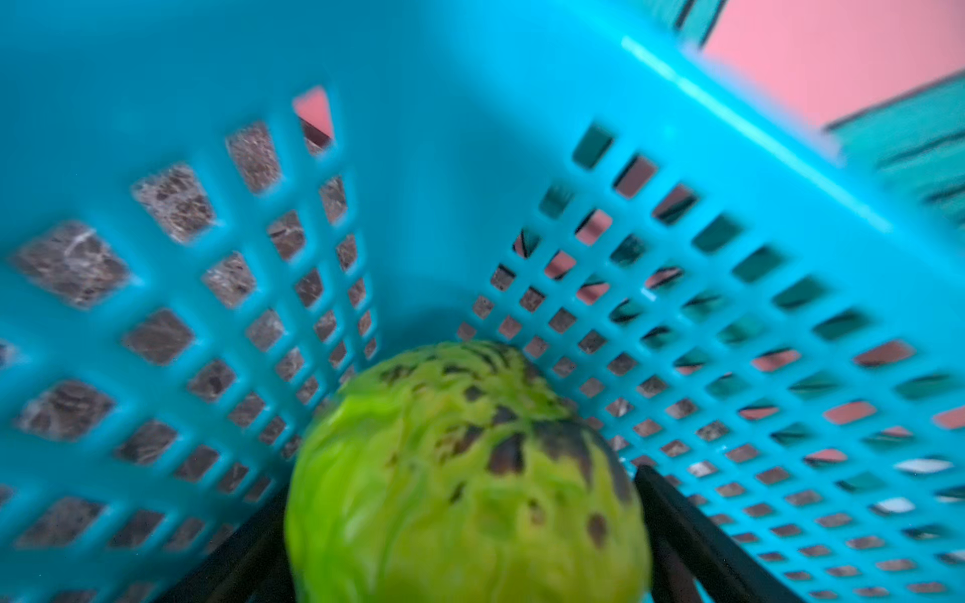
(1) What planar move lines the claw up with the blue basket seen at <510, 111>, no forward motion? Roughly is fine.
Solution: Right by 1 cm; up by 9 cm
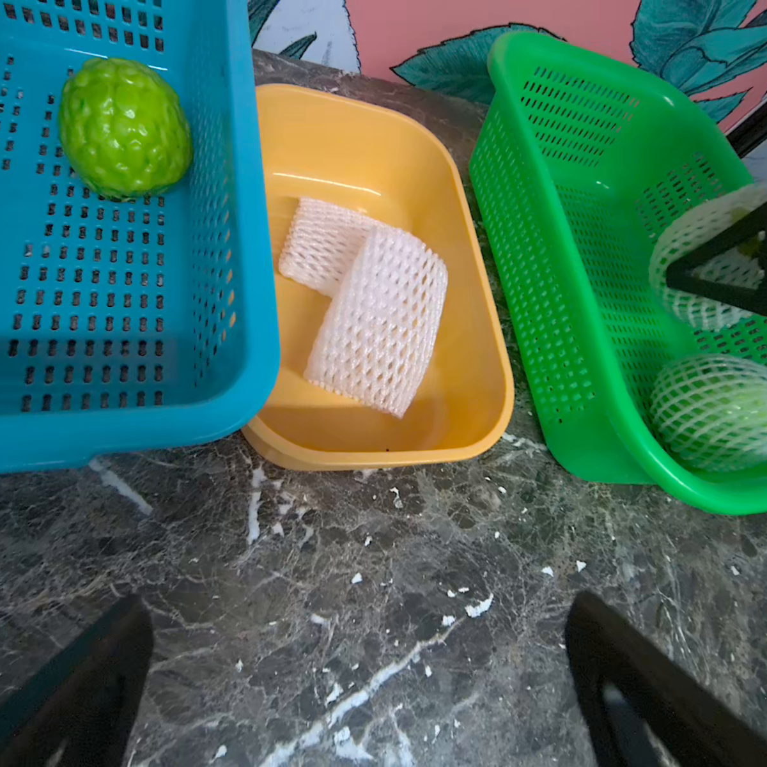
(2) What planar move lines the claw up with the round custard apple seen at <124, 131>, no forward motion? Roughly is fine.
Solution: Left by 13 cm; up by 9 cm
